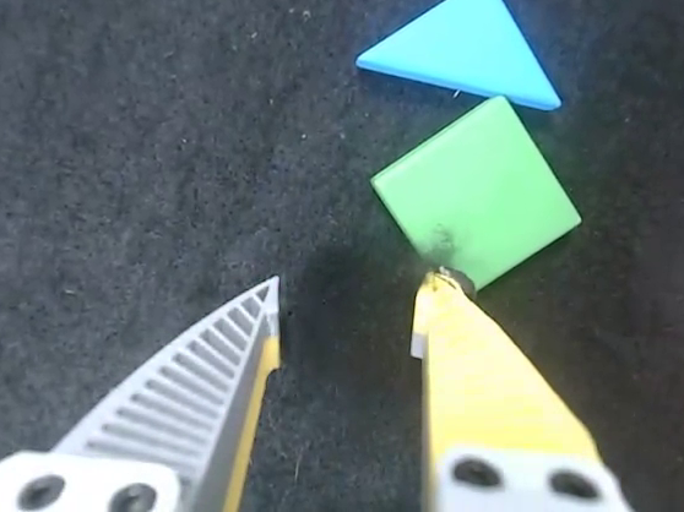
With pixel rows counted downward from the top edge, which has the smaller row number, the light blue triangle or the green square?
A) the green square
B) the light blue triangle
B)

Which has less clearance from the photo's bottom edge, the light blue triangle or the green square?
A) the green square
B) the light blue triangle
A)

